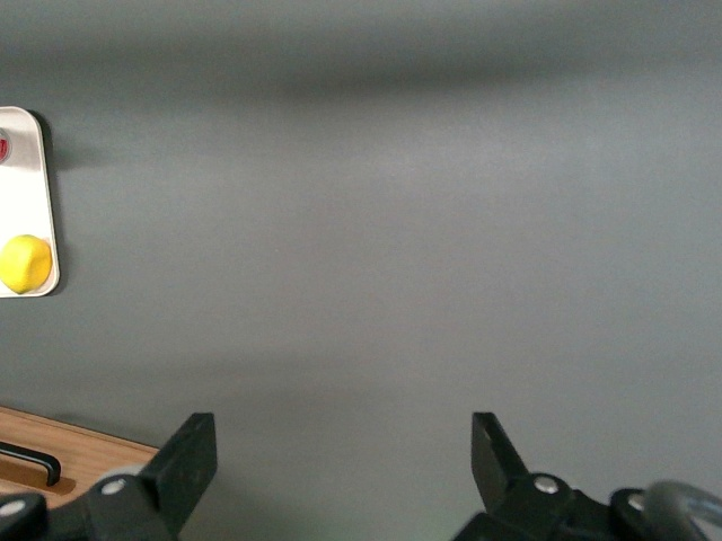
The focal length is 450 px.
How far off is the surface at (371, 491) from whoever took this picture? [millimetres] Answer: 672
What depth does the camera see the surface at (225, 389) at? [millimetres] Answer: 650
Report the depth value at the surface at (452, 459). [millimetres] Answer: 665
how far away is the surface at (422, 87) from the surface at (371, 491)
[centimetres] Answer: 58.3
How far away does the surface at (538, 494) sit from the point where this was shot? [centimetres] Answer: 9.8
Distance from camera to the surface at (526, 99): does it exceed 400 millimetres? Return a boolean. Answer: true
